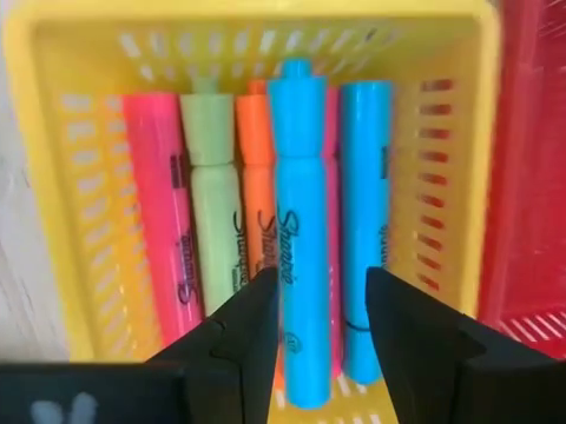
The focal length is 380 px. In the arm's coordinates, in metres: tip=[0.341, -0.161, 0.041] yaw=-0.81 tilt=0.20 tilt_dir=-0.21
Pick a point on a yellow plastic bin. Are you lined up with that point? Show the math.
Yellow plastic bin: at (72, 140)
Spot straight below the gripper: (307, 256)
Gap right in the image: about -0.063 m
Gap up in the image: about 0.038 m
Image right, in the arm's axes = (cos(yaw), sin(yaw)) = (cos(-0.81), sin(-0.81)) = (0.689, -0.724)
Image up, in the arm's axes = (-sin(yaw), cos(yaw)) = (0.724, 0.689)
Move = gap right * image right + gap up * image up = -0.063 * (0.689, -0.724) + 0.038 * (0.724, 0.689) = (-0.016, 0.072) m
New position = tip + move = (0.341, -0.161) + (-0.016, 0.072) = (0.325, -0.089) m
Distance to move = sqrt((-0.016)^2 + 0.072^2) = 0.074 m
Lined up (within 0.02 m)? 0.074 >= 0.02, so no
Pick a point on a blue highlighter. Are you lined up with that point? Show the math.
Blue highlighter: at (296, 224)
Spot straight below the gripper: (307, 256)
Gap right in the image: about -0.004 m
Gap up in the image: about 0.011 m
Image right, in the arm's axes = (cos(yaw), sin(yaw)) = (cos(-0.81), sin(-0.81)) = (0.689, -0.724)
Image up, in the arm's axes = (-sin(yaw), cos(yaw)) = (0.724, 0.689)
Move = gap right * image right + gap up * image up = -0.004 * (0.689, -0.724) + 0.011 * (0.724, 0.689) = (0.005, 0.010) m
New position = tip + move = (0.341, -0.161) + (0.005, 0.010) = (0.346, -0.151) m
Distance to move = sqrt(0.005^2 + 0.010^2) = 0.011 m
Lined up (within 0.02 m)? 0.011 < 0.02, so yes
